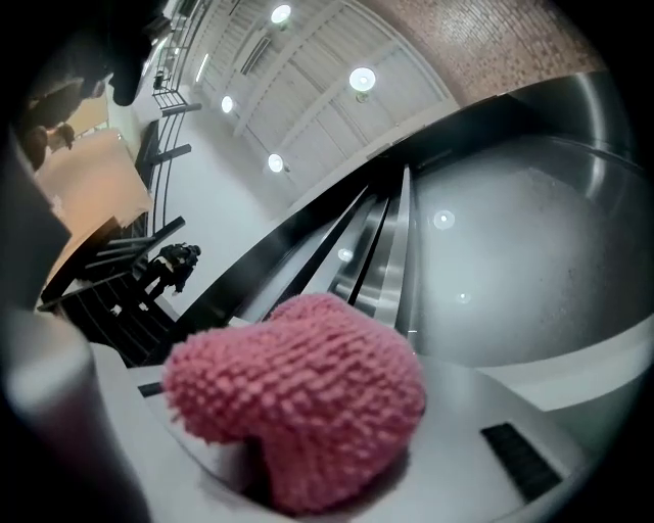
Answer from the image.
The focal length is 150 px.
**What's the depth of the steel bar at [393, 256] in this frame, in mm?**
193 mm

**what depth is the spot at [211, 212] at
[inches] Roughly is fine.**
133 in

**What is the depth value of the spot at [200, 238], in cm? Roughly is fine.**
313 cm

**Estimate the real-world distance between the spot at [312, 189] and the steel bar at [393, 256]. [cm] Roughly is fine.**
468 cm

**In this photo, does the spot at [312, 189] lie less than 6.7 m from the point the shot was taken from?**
yes

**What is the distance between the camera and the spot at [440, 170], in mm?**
602 mm

